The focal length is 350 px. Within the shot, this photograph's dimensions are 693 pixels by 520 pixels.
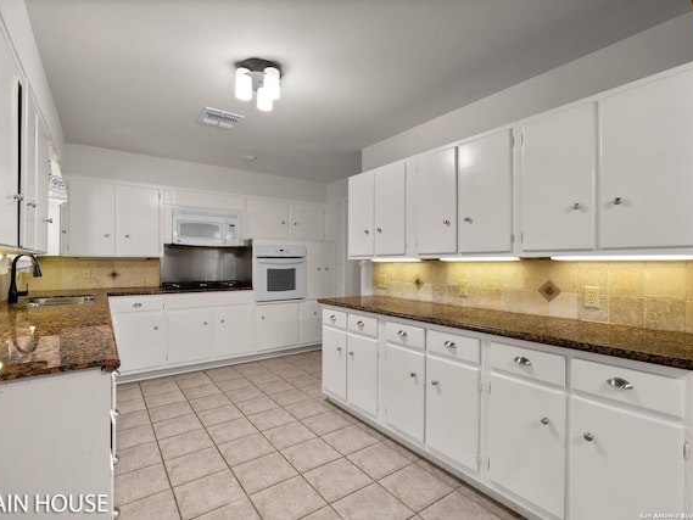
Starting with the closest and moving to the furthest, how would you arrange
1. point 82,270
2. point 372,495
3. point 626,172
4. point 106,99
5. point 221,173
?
point 626,172 → point 372,495 → point 106,99 → point 82,270 → point 221,173

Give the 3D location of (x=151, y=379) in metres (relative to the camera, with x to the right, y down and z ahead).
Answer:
(-2.13, 1.31, 3.93)

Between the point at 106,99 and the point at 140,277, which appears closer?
the point at 106,99

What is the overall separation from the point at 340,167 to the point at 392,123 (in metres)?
1.66

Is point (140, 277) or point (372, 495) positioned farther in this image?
point (140, 277)

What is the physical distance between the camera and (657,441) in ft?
4.19

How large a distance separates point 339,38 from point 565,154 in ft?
4.60

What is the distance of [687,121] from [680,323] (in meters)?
0.94

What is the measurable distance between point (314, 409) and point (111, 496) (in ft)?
6.38

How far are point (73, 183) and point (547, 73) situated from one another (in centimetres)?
444

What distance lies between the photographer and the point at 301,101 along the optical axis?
2.82 m

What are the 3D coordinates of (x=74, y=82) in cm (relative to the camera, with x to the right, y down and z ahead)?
(-190, -125, 253)

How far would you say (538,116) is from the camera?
1.97 metres

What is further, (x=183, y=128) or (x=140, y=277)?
(x=140, y=277)

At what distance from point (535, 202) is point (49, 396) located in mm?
2313

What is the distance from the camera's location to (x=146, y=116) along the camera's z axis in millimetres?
3114

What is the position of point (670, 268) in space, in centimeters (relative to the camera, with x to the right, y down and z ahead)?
(161, 4, 172)

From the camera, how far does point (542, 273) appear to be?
2240 millimetres

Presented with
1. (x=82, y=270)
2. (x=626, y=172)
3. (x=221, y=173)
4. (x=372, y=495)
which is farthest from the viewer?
(x=221, y=173)

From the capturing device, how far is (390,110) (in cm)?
291

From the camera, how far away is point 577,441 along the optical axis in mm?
1489

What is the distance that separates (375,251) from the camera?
3133 mm

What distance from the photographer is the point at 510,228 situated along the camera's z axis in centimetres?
211
